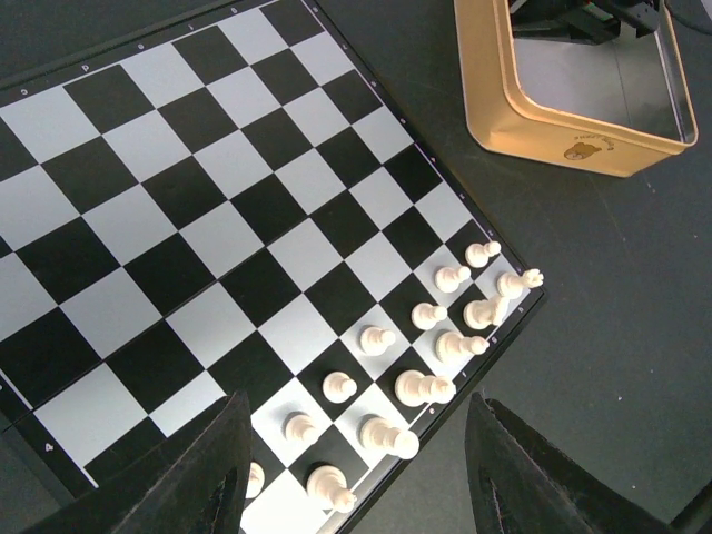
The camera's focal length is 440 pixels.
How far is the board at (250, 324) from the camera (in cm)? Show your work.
Actual size: about 27.4 cm
Edges: (51, 74), (382, 489)
Size in the image = sqrt((382 - 51)^2 + (489 - 74)^2) = 531 px
Depth = focal length * actual size / size in the image = 440 * 27.4 / 531 = 22.7 cm
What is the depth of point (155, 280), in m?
0.213
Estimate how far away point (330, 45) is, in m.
0.287
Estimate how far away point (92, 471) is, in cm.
18.6
